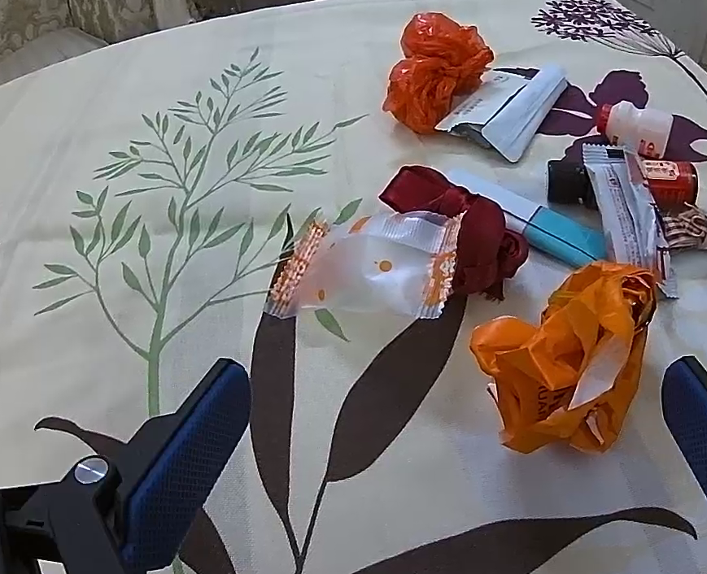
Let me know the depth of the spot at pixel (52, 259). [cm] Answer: 24.2
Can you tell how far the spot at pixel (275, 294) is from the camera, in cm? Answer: 20.2
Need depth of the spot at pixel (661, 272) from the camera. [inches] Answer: 6.8
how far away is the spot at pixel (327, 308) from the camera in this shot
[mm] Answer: 198
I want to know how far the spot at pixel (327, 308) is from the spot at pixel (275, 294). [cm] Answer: 2.2
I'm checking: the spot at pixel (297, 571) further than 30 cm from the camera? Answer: no
